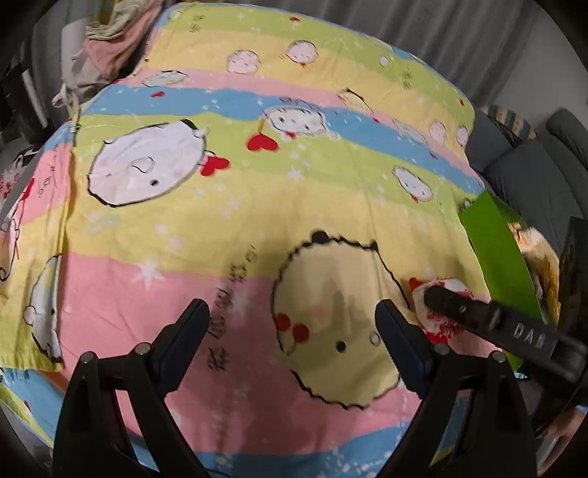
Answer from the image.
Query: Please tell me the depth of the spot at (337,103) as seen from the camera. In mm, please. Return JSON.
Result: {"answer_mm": 410}
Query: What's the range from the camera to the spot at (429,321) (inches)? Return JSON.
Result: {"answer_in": 5.8}
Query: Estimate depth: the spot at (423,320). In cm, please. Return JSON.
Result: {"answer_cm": 15.2}
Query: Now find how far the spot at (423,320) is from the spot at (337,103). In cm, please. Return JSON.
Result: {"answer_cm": 44.0}
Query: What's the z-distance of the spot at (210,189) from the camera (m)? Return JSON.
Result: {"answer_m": 0.201}
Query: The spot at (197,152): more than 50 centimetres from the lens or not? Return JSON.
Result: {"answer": false}
